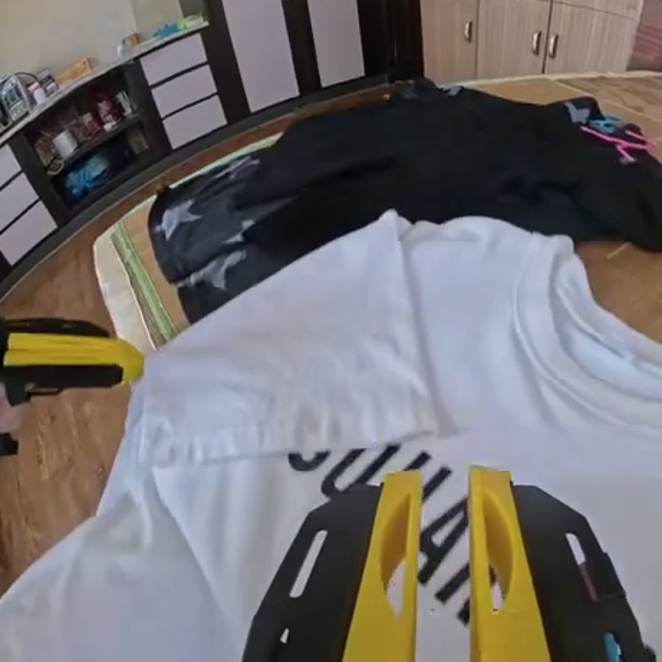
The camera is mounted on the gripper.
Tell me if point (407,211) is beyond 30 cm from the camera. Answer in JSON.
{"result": true}
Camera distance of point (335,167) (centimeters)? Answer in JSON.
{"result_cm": 48.5}
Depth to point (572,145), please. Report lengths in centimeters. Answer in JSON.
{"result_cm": 42.8}
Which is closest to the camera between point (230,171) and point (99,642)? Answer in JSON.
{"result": "point (99,642)"}
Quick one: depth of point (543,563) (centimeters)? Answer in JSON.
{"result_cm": 6.4}
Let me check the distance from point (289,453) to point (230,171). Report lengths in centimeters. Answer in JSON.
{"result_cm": 50.3}
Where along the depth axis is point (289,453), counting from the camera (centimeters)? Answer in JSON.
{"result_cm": 24.4}
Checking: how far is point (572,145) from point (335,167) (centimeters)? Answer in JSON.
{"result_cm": 27.8}
